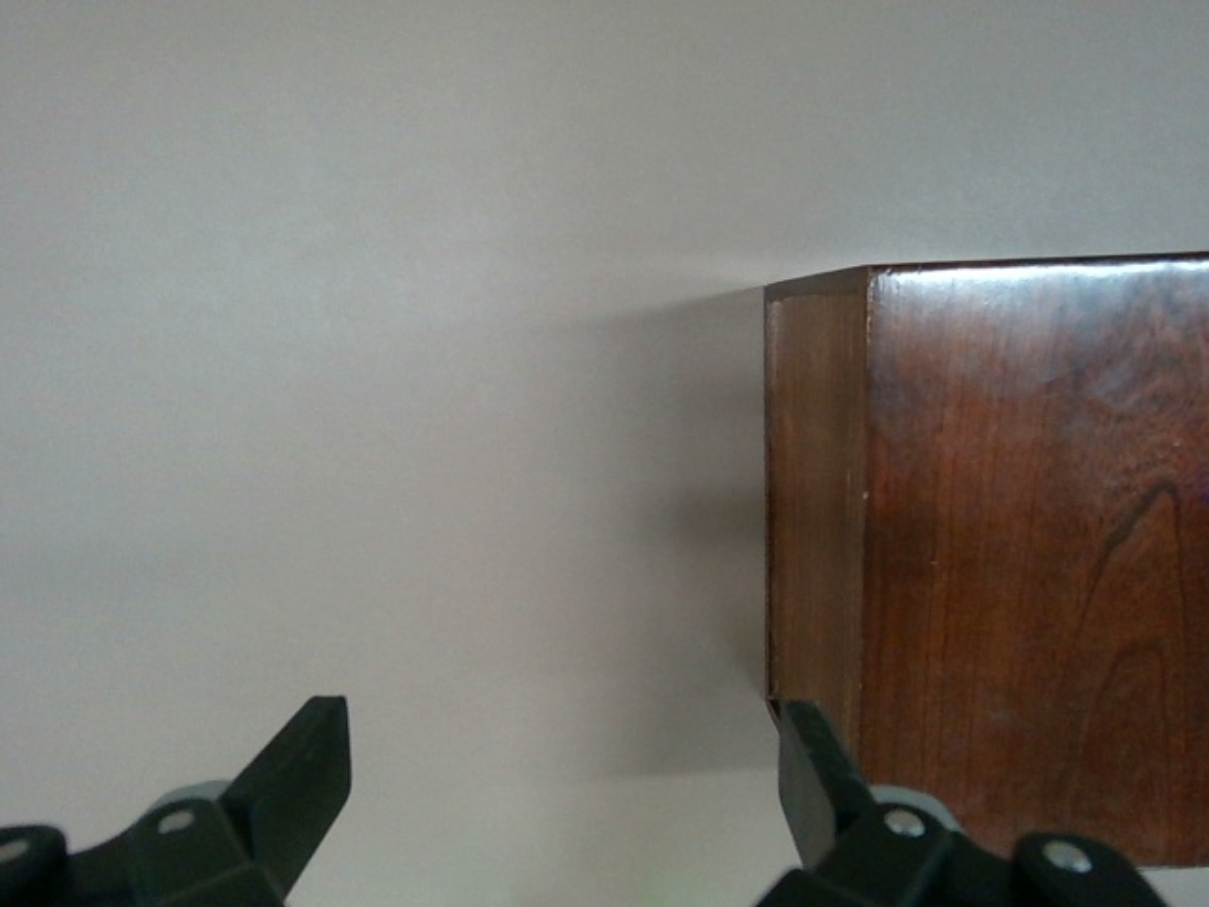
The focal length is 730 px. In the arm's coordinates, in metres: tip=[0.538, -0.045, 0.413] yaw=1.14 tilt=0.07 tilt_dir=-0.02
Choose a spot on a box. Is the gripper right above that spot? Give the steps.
Box: pixel (1021, 548)
Where the gripper would land: (583, 461)
Offset right in the picture ≈ 0.229 m
Offset up in the picture ≈ -0.019 m
Picture right, in the arm's axes = (cos(yaw), sin(yaw)) = (cos(1.14), sin(1.14)) = (0.418, 0.909)
Picture up, in the arm's axes = (-sin(yaw), cos(yaw)) = (-0.909, 0.418)
Move = offset right · picture right + offset up · picture up = 0.229 · (0.418, 0.909) + (-0.019) · (-0.909, 0.418) = (0.113, 0.200) m
Target = tip + move = (0.538, -0.045) + (0.113, 0.200) = (0.651, 0.155) m
Length of the move = √(0.113² + 0.200²) = 0.230 m
Lined up (within 0.02 m)? 0.230 ≥ 0.02, so no
